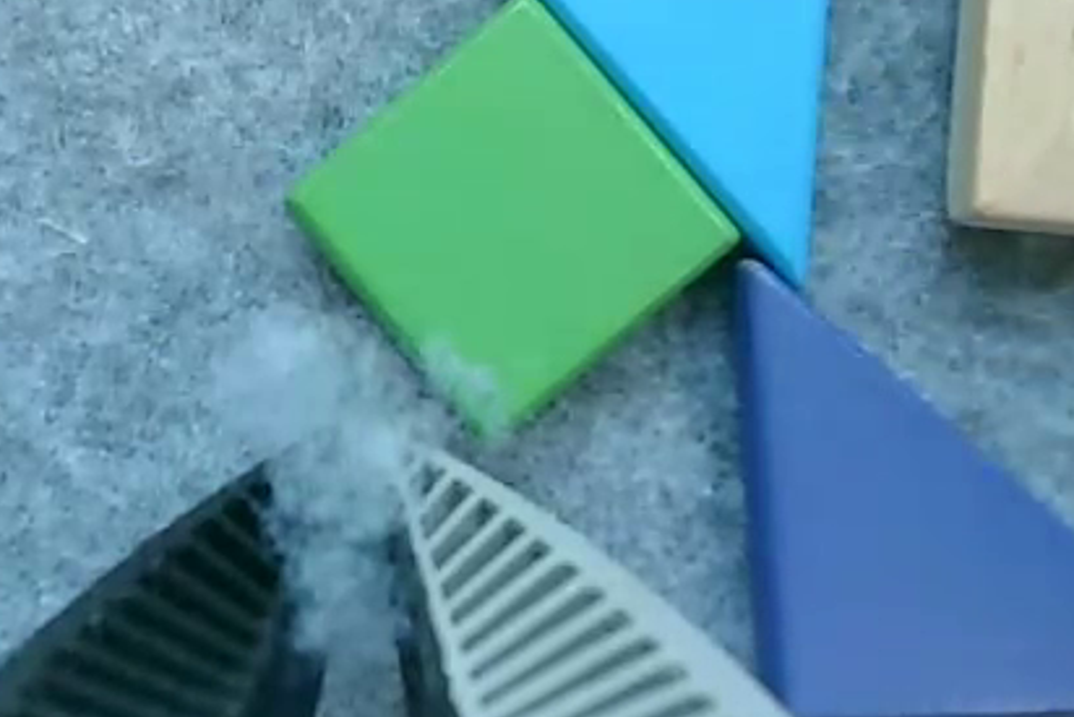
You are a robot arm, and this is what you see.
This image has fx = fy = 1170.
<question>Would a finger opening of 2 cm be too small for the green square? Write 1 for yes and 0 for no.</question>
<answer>1</answer>
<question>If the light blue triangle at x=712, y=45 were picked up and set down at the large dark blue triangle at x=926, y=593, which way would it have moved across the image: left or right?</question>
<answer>right</answer>
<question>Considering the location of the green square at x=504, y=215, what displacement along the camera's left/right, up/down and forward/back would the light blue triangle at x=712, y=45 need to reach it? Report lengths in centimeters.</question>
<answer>2.1 left; 1.7 down; 0.0 back</answer>
